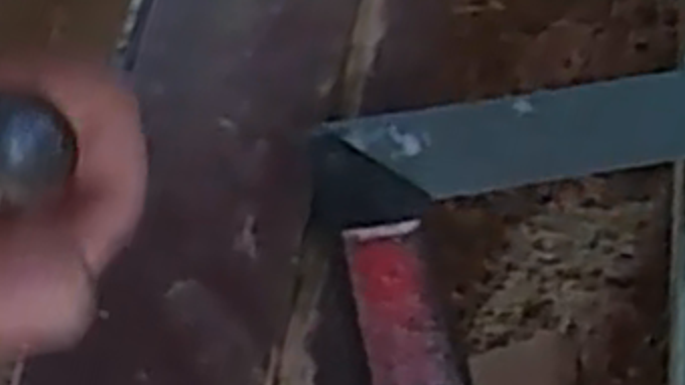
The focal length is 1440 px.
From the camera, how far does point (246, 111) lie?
1.877 feet

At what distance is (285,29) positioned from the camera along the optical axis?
0.595 meters

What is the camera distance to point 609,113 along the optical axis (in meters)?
0.560

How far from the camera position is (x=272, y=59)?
23.02 inches

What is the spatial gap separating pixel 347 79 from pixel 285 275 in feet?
0.321

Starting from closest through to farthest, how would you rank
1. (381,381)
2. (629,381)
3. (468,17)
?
(381,381), (629,381), (468,17)

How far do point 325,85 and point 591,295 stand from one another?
449 mm

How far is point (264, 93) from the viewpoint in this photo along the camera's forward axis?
0.575 meters

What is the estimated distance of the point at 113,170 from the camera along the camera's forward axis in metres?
0.323

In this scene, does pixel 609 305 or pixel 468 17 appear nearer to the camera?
pixel 609 305

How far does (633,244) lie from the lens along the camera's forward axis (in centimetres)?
103.4

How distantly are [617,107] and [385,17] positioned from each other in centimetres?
10.7

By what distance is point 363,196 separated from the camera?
54.7 centimetres

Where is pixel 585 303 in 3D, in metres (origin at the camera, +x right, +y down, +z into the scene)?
(0.164, 0.075, 0.970)

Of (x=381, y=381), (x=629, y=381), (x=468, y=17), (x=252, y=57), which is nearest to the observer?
(x=381, y=381)

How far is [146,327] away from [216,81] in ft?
0.373

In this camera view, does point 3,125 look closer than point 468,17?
Yes

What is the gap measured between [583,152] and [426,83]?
7.6 cm

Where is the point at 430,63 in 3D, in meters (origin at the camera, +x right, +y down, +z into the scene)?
(0.036, -0.053, 0.595)

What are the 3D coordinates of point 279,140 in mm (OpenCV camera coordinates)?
(-25, -21, 566)

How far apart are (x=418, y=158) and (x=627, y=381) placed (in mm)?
402

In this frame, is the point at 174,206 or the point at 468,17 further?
the point at 468,17

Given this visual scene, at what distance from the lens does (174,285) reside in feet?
1.723
